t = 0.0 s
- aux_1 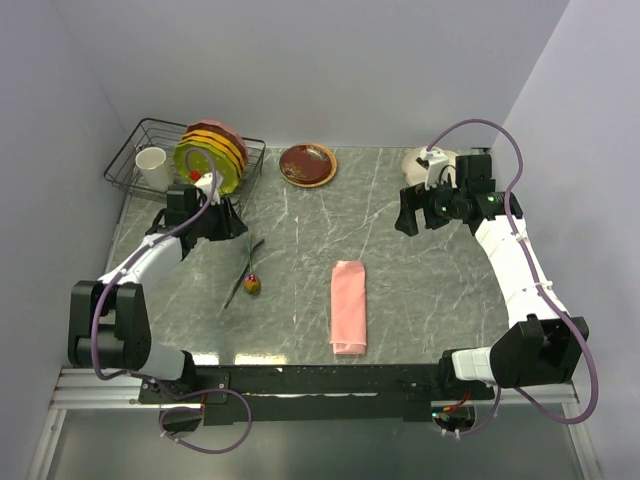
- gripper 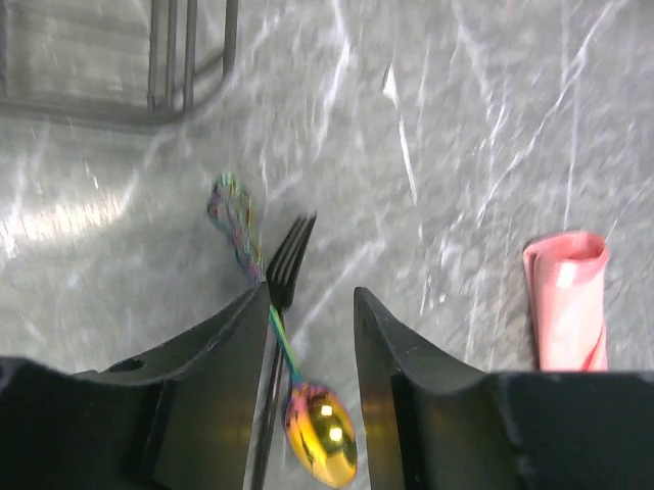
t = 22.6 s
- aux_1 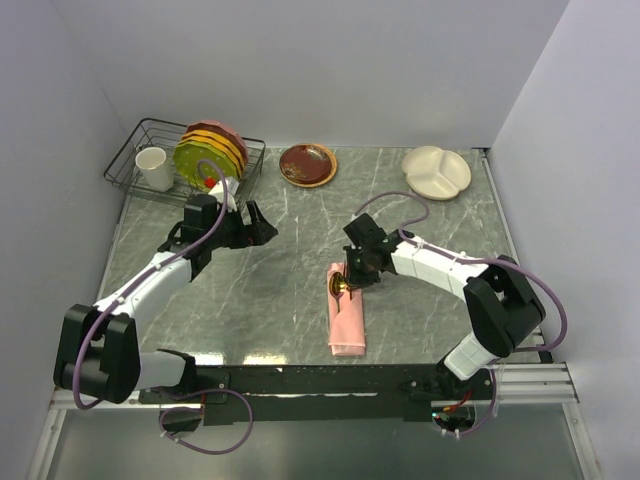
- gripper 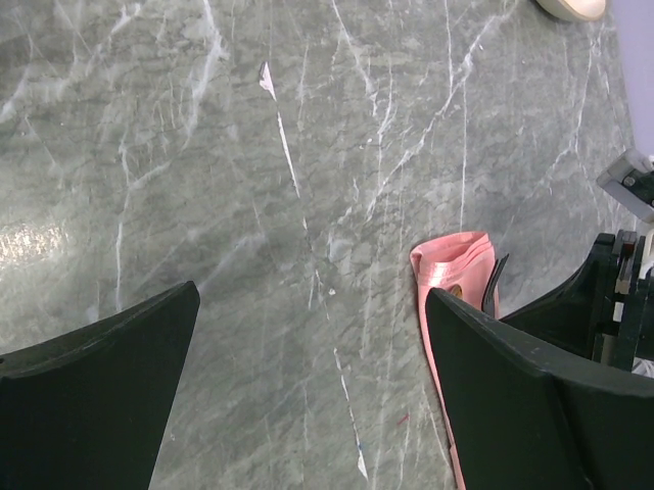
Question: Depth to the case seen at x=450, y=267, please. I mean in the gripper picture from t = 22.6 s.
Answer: 335mm.

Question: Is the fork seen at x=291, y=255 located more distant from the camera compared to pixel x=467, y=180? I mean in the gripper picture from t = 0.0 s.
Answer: no

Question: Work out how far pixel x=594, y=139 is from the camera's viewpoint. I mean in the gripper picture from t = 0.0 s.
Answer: Around 392mm.

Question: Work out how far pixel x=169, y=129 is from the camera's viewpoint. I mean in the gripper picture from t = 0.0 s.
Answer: Somewhere near 222mm.

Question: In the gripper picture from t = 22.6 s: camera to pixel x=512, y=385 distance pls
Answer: I'd estimate 80mm.

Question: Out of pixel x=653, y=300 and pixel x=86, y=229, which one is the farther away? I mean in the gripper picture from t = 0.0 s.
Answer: Pixel x=653, y=300, I'd say.

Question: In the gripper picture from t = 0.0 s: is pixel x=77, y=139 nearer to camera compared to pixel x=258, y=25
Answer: yes

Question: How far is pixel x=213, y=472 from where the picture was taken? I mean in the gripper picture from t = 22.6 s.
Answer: About 254mm from the camera.

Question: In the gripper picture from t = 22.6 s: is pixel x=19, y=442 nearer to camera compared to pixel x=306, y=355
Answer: yes

